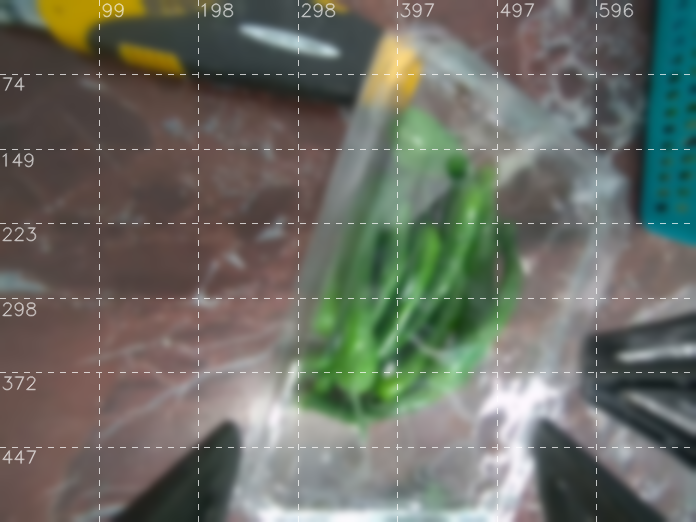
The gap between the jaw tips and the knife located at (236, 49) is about 0.140 m.
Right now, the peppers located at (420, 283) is 0.059 m from the gripper tips.
